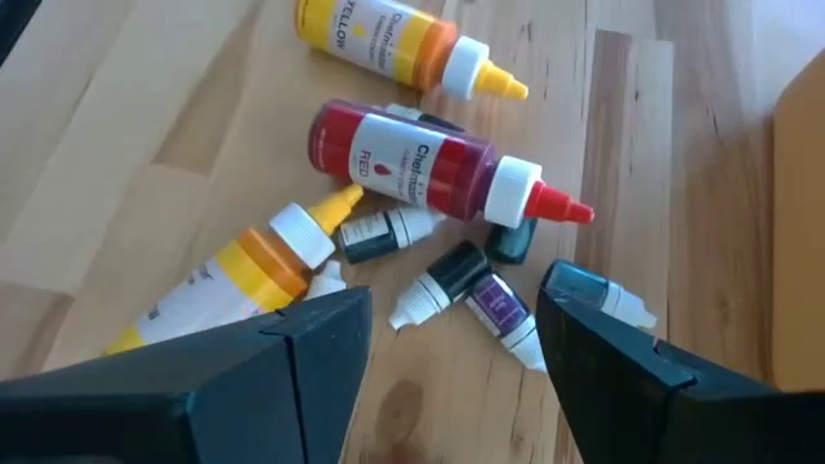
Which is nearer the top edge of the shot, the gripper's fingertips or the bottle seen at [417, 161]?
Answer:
The bottle seen at [417, 161] is closer to the top edge than the gripper's fingertips.
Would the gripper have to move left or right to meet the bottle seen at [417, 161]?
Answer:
Hmm, left.
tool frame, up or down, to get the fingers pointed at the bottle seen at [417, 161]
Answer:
You'd move up.
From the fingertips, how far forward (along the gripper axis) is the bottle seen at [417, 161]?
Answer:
Approx. 3in.
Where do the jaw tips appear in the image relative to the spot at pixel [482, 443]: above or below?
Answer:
In the image, the jaw tips are above the spot at pixel [482, 443].
